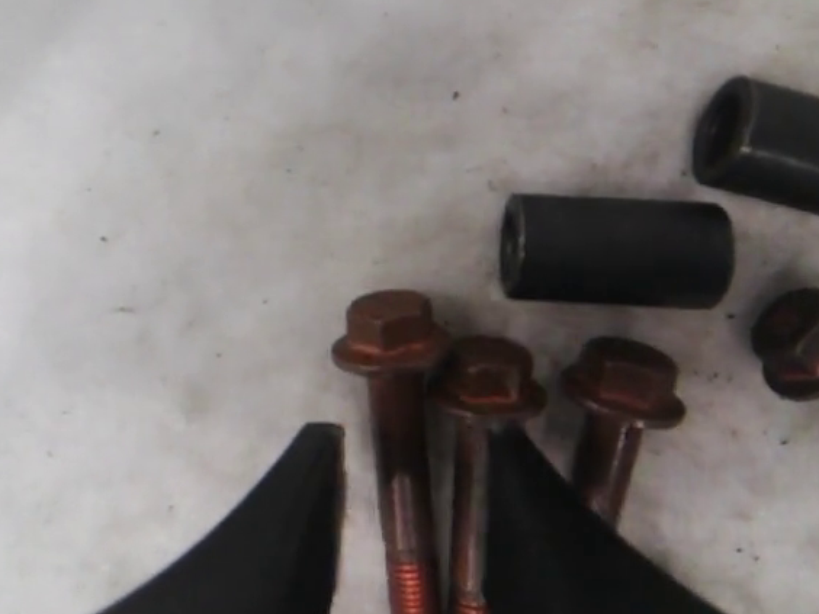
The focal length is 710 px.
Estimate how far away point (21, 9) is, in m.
0.117
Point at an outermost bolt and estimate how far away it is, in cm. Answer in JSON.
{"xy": [809, 330], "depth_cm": 11.6}
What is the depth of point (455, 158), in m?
0.122
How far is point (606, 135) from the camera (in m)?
0.121
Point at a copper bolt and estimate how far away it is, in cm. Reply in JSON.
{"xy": [487, 388], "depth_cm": 11.4}
